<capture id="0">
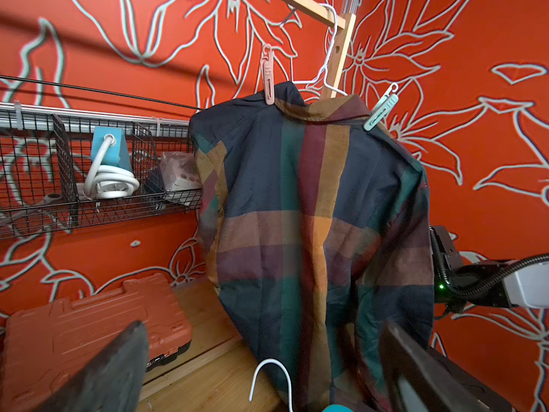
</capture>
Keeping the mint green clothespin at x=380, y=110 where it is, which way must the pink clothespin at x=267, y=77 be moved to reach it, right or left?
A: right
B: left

A

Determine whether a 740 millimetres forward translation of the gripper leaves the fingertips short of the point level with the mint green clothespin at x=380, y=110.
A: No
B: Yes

A

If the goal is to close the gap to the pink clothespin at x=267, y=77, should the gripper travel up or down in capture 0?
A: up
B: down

A

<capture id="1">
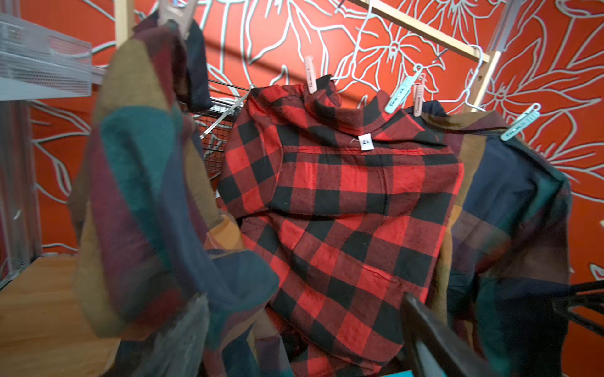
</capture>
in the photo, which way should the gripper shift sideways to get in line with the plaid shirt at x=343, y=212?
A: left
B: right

B

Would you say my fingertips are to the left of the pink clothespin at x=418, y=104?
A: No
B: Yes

B

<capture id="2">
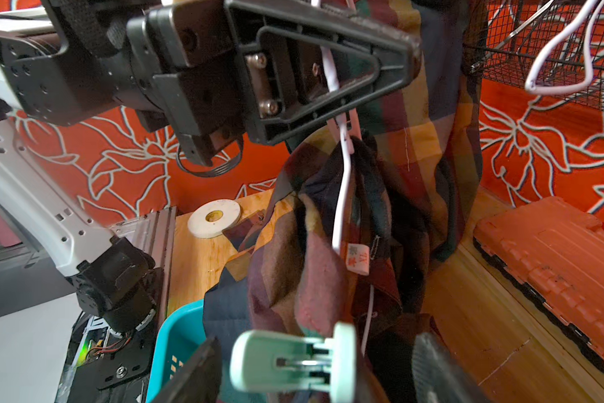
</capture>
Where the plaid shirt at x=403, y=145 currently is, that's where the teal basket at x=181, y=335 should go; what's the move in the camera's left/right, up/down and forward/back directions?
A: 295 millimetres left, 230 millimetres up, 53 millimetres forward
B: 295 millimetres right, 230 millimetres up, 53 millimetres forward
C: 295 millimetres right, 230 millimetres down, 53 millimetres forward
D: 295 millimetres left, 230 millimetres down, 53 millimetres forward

B

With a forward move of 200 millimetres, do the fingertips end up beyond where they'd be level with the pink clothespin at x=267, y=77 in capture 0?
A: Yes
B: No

B

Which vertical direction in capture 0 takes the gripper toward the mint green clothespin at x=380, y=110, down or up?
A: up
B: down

A

